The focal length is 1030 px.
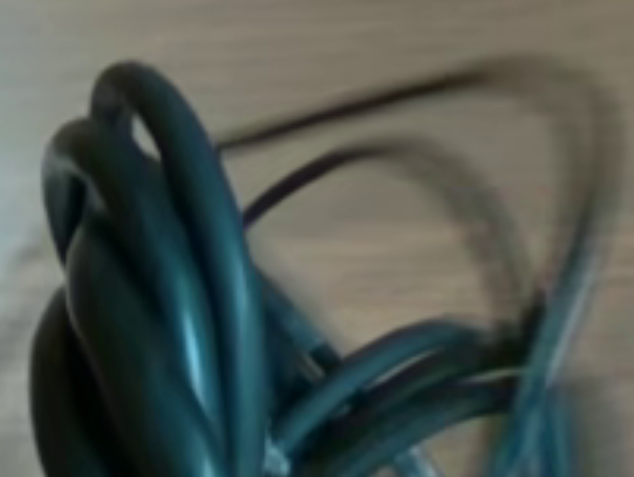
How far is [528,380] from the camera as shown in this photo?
464mm

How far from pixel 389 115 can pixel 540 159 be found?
3.80 inches

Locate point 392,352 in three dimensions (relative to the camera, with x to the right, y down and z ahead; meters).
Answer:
(0.029, 0.044, 0.412)

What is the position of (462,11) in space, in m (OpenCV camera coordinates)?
(0.069, -0.110, 0.492)

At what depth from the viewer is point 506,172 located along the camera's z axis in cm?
48.7

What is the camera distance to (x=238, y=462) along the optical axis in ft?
0.271

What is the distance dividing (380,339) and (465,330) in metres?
0.048

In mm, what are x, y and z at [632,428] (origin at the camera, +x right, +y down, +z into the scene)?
(147, 88, 500)

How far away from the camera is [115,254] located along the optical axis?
0.281 feet

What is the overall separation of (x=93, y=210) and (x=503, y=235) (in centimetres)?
40.1

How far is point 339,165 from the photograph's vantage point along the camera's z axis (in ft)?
1.388

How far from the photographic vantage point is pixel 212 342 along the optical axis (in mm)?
85

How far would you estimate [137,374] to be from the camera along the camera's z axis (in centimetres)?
8.0

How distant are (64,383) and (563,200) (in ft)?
1.469

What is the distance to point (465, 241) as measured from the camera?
18.04 inches

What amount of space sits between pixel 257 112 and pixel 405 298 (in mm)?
99

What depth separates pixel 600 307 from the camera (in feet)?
1.664

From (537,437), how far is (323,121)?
0.167m
